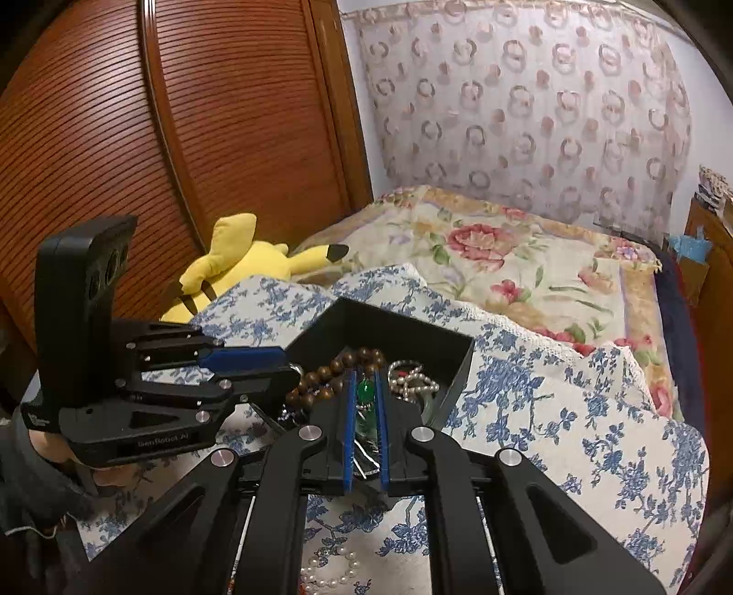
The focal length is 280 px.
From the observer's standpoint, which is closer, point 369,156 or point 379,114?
point 379,114

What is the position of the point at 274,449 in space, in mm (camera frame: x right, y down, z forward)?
(-26, 40, 70)

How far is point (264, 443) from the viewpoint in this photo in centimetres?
21.5

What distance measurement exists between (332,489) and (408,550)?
5.27 inches

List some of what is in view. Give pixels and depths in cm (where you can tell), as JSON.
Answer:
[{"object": "loose pearl string", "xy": [328, 572]}, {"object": "green pendant", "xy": [364, 392]}, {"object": "black open box", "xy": [402, 320], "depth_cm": 22.7}, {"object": "yellow plush toy", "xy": [238, 261], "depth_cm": 63.8}, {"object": "wooden slatted door", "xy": [161, 136], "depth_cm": 56.0}]

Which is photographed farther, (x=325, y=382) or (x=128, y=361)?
(x=325, y=382)

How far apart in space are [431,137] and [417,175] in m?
0.336

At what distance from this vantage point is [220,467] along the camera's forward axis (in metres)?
0.061

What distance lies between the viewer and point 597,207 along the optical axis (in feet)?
4.162

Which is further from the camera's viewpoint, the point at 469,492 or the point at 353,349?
the point at 353,349

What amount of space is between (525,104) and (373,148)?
1.218 m

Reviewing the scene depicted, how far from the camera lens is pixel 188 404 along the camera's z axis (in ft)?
0.377

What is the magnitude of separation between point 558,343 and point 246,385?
62.5 cm

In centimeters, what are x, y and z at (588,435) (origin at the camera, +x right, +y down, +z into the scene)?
(18.3, 10.3, 15.9)

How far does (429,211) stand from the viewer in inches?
45.10

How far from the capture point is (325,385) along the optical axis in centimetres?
24.8

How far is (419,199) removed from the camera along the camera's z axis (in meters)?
1.207

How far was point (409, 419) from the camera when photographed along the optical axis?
0.090 meters
